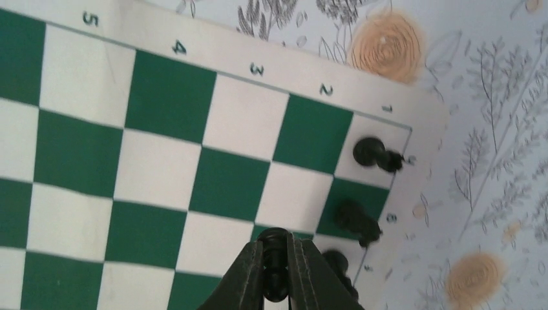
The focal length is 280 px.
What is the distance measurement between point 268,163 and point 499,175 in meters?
0.152

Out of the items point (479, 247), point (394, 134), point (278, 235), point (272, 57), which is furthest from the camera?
point (479, 247)

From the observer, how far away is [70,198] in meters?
0.136

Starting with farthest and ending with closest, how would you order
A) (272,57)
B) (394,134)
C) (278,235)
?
(394,134), (272,57), (278,235)

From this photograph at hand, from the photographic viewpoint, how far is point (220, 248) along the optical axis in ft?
0.515

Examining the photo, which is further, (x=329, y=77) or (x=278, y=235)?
(x=329, y=77)

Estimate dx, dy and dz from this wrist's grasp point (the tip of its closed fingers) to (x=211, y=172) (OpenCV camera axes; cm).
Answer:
(-3.5, -2.6, 5.0)

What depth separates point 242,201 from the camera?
5.99 inches

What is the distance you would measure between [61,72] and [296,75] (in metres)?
0.107

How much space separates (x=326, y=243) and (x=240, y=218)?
55mm

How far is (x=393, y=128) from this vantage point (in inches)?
6.15

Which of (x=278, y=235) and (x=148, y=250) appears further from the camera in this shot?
(x=148, y=250)

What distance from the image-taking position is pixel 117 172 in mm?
137

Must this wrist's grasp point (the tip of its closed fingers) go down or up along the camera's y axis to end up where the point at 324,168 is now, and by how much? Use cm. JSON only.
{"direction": "up", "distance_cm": 2.8}

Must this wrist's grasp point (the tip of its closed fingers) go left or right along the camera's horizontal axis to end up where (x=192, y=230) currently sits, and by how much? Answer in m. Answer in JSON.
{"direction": "left", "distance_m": 0.047}

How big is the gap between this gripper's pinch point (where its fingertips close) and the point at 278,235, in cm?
0.7

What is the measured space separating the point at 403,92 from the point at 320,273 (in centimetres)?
12.1

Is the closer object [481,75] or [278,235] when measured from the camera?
[278,235]

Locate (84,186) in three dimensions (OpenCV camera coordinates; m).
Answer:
(-0.094, 0.015, 0.136)

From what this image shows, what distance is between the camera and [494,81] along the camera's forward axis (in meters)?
0.161

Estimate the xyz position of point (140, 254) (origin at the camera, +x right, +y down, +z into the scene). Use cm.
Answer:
(-7.3, 5.3, 15.0)

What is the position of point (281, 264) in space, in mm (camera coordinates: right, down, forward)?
(2, 34, 89)

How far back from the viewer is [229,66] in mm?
134

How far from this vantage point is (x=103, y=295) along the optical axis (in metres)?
0.152

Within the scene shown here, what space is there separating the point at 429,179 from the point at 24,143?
216 millimetres

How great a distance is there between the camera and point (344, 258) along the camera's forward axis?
0.169 meters

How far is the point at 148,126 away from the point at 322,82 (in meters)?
0.090
